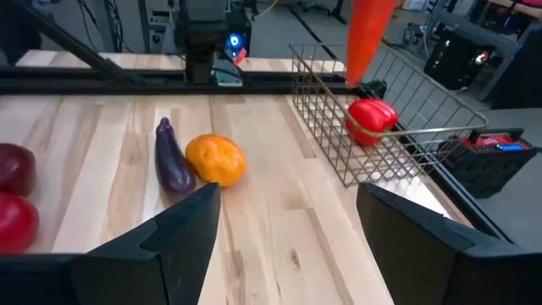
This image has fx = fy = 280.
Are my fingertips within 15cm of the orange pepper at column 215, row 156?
Nope
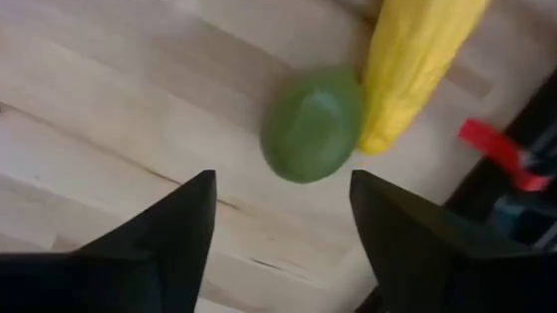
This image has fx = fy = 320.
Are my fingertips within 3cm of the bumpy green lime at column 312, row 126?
Nope
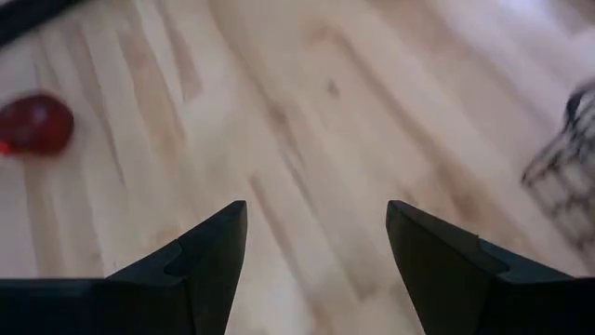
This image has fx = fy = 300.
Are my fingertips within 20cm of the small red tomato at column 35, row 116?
Nope
